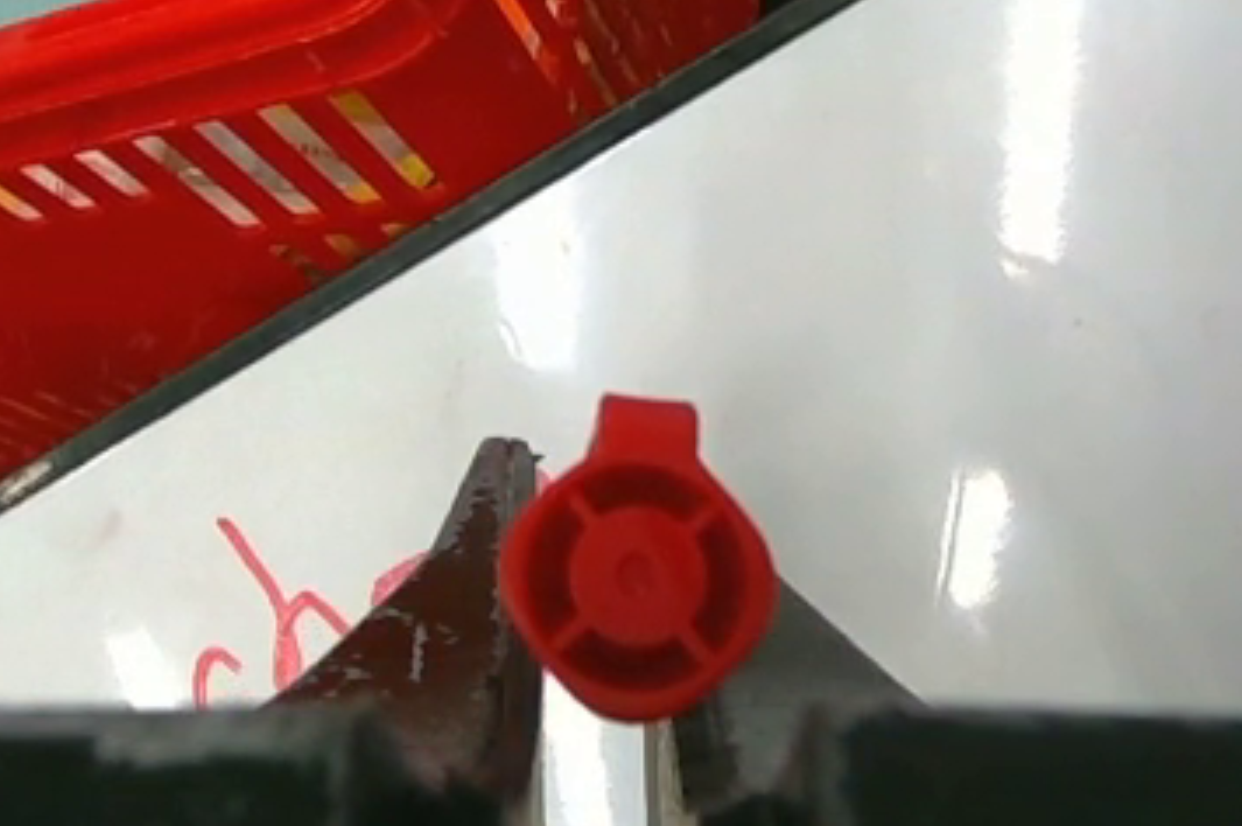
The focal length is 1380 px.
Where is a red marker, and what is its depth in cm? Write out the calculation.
Location: (638, 558)
Edges: (576, 466), (705, 699)
Size in pixels = √((705 − 576)² + (699 − 466)²) = 266 px
True size ≈ 1.6 cm
Distance from the camera = focal length × true size ÷ size in pixels = 1380 × 1.6 ÷ 266 = 8.3 cm
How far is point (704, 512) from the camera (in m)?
0.09
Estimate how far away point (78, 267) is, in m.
0.32
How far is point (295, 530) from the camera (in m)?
0.22
